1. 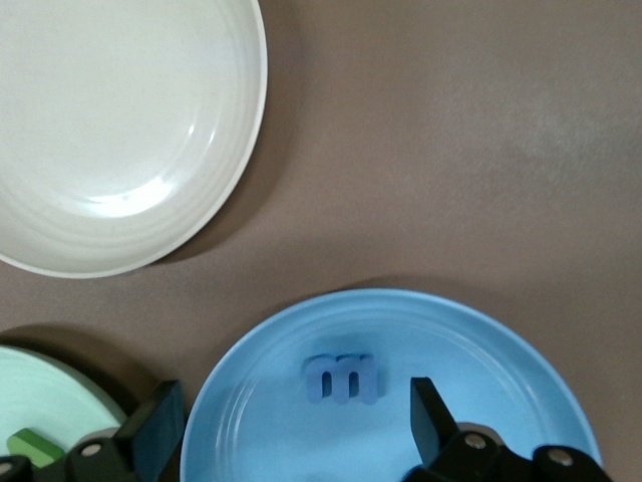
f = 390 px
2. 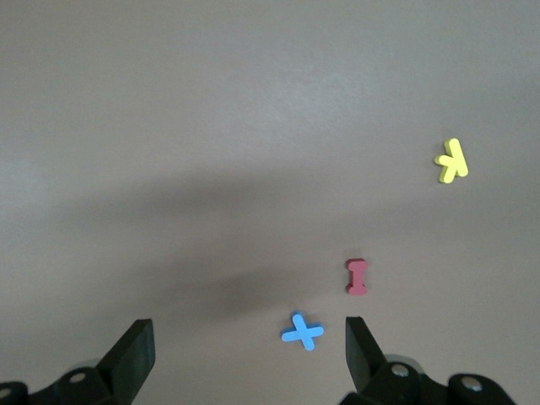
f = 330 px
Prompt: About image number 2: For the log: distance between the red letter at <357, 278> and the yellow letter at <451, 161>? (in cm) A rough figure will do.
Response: 13 cm

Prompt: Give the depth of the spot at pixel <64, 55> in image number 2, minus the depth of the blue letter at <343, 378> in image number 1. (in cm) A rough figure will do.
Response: 5 cm

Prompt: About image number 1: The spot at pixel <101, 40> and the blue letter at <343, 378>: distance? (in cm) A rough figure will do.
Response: 22 cm

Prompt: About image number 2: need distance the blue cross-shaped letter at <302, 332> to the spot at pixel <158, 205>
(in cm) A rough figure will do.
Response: 17 cm

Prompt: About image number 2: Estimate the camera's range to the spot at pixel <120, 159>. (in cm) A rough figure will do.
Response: 26 cm

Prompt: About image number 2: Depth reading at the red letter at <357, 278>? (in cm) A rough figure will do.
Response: 29 cm

